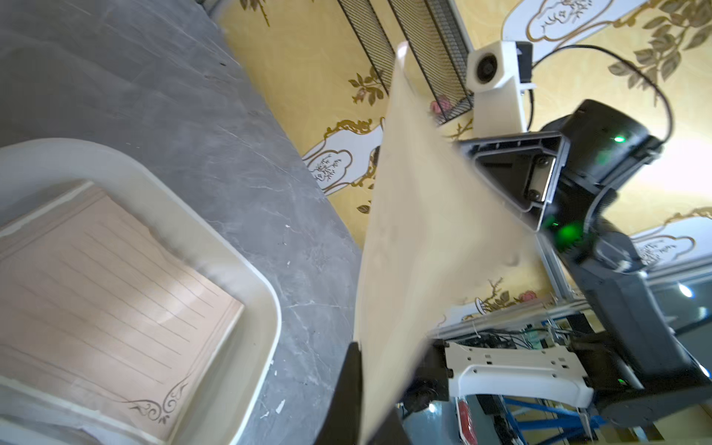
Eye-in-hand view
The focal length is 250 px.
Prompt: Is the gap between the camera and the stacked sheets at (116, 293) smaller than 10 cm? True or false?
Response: false

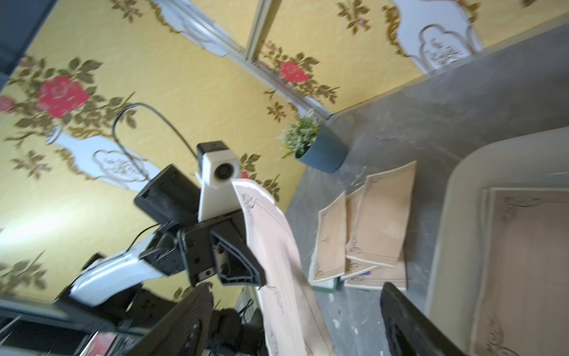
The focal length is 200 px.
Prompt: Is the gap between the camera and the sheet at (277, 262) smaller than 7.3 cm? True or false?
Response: false

